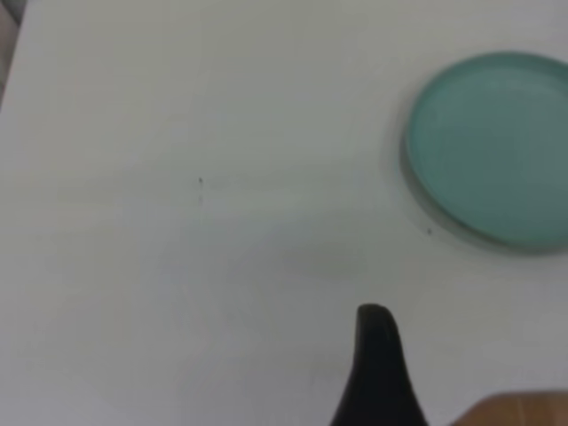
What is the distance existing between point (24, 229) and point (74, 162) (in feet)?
0.251

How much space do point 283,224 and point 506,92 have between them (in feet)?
0.825

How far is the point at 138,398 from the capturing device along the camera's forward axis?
42.0 centimetres

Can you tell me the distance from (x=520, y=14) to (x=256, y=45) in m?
0.277

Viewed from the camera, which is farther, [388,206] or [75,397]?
[388,206]

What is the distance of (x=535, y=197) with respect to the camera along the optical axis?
47.5 cm

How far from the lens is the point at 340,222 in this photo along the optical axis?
1.567 feet

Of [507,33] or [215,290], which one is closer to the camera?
[215,290]

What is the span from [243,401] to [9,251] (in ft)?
0.804

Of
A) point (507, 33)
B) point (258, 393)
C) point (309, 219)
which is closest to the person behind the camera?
point (258, 393)

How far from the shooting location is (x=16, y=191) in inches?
19.95

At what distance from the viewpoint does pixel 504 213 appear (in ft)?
1.539

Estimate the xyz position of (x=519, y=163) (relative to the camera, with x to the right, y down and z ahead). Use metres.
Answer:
(0.205, -0.050, 0.491)

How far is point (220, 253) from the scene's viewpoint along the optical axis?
1.541 feet

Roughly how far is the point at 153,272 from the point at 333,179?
17.9 centimetres

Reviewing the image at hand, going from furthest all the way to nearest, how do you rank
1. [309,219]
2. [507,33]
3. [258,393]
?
1. [507,33]
2. [309,219]
3. [258,393]

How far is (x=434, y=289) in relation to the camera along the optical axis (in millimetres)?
447

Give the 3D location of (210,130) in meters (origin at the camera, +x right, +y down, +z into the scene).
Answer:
(-0.077, -0.087, 0.528)

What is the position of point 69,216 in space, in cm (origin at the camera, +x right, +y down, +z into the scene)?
(-19.8, -0.3, 49.3)

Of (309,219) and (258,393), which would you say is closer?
(258,393)

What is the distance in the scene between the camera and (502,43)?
55.6cm

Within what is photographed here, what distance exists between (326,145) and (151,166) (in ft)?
0.544

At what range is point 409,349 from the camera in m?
0.427
